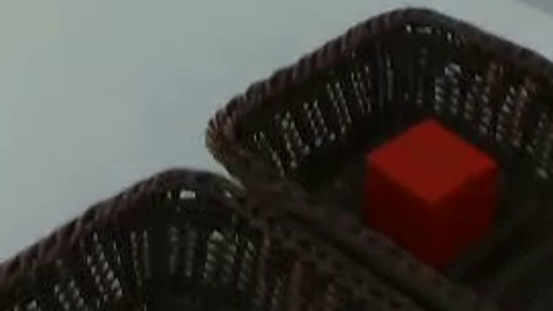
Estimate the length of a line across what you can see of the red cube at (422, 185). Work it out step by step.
Real span ≈ 7.5 cm
Opposite edges: (373, 152), (487, 230)
Apparent span = sqrt((487 - 373)^2 + (230 - 152)^2) = 138 px
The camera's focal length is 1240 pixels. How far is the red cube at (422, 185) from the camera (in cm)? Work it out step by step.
Distance from the camera = focal length * real span / apparent span = 1240 * 7.5 / 138 = 67.4 cm
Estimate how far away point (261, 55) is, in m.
0.835
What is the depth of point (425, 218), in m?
0.620
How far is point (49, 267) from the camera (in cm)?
59.9
